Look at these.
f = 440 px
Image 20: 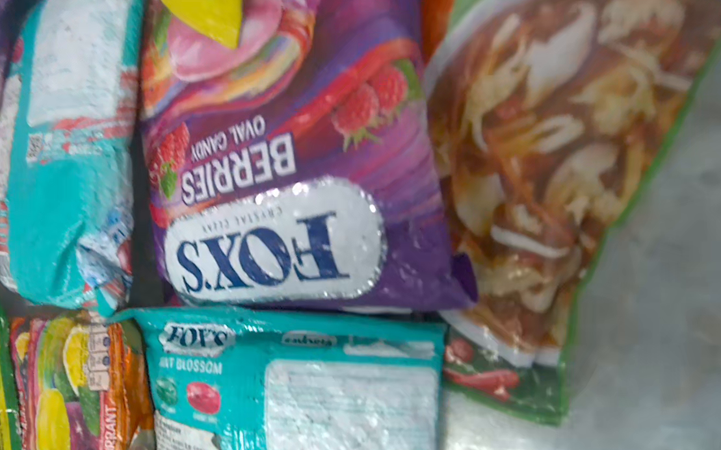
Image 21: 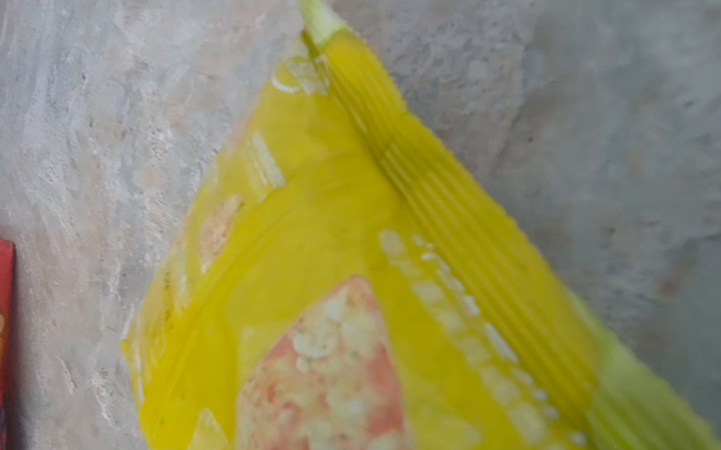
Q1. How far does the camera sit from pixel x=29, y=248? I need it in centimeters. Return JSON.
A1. {"answer_cm": 24.8}

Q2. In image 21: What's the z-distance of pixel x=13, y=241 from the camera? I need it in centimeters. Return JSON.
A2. {"answer_cm": 26.0}

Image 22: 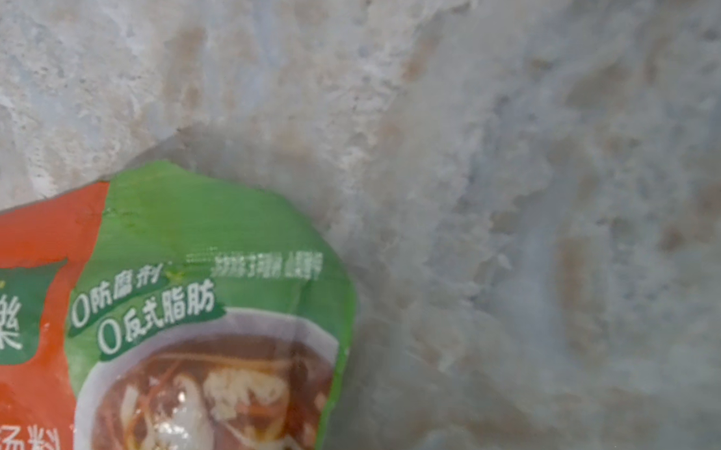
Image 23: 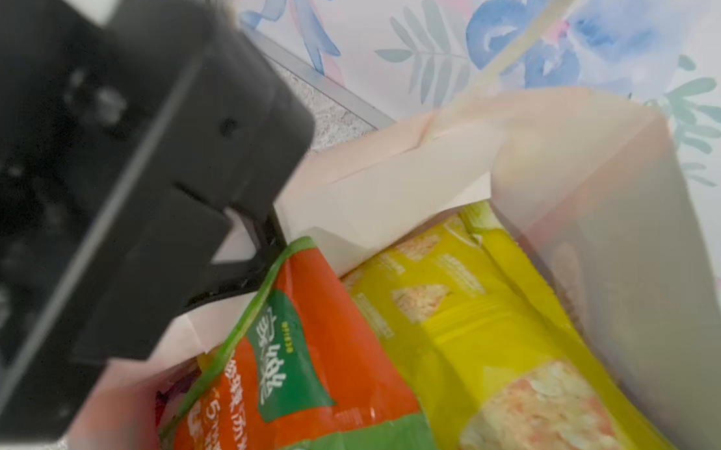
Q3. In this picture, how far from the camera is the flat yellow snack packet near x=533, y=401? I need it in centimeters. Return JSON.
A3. {"answer_cm": 13.5}

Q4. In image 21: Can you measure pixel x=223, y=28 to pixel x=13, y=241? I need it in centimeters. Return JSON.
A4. {"answer_cm": 21.9}

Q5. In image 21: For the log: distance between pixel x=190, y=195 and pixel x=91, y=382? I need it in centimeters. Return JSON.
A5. {"answer_cm": 12.4}

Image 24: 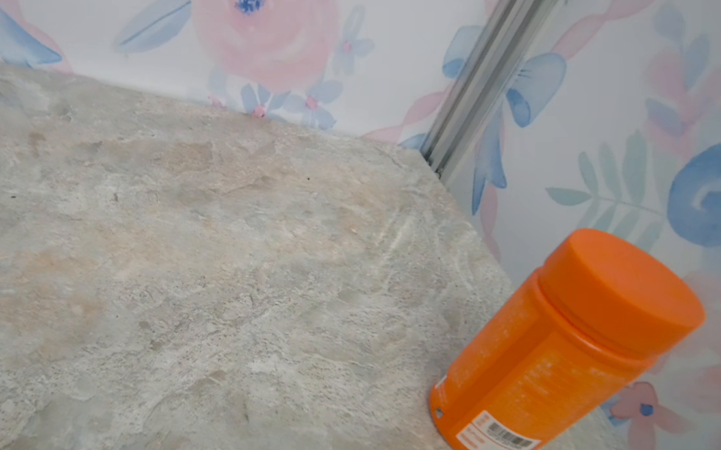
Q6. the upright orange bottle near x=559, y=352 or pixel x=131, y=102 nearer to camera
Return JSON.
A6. {"answer": "upright orange bottle near x=559, y=352"}

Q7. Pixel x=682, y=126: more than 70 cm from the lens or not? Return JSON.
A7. {"answer": false}

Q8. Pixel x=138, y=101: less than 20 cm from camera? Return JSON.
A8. {"answer": false}

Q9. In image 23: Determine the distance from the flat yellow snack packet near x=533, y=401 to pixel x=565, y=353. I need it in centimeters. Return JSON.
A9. {"answer_cm": 2.7}

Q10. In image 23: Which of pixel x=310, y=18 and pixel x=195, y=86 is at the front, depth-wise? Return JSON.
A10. {"answer": "pixel x=195, y=86"}

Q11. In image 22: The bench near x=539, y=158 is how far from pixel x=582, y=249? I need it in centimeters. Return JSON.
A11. {"answer_cm": 1.7}

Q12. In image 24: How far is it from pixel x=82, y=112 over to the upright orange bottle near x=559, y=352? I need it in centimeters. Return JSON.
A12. {"answer_cm": 35.1}

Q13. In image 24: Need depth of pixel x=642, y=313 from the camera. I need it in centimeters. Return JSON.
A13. {"answer_cm": 17.9}

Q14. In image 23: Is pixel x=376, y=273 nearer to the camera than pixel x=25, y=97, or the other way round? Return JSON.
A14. {"answer": "pixel x=25, y=97"}

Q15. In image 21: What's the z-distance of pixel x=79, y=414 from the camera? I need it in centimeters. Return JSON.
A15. {"answer_cm": 21.7}

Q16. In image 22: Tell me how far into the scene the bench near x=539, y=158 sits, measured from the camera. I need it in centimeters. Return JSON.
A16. {"answer_cm": 8.9}

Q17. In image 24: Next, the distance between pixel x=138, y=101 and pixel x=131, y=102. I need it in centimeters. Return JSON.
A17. {"answer_cm": 0.7}

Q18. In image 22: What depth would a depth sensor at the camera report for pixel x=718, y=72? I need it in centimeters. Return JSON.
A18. {"answer_cm": 8.6}

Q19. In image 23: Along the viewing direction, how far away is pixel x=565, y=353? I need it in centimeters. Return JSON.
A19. {"answer_cm": 15.5}

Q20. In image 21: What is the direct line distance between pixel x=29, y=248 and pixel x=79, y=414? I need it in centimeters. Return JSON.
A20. {"answer_cm": 11.0}

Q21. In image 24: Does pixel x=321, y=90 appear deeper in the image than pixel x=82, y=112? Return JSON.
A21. {"answer": true}

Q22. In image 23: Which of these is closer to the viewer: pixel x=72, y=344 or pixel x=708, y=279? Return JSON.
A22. {"answer": "pixel x=72, y=344"}

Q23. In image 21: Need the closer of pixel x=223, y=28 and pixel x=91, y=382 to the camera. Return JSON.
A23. {"answer": "pixel x=223, y=28"}

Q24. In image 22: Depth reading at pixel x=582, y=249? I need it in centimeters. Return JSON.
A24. {"answer_cm": 8.7}

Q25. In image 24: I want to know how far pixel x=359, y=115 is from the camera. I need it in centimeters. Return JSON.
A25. {"answer_cm": 51.8}

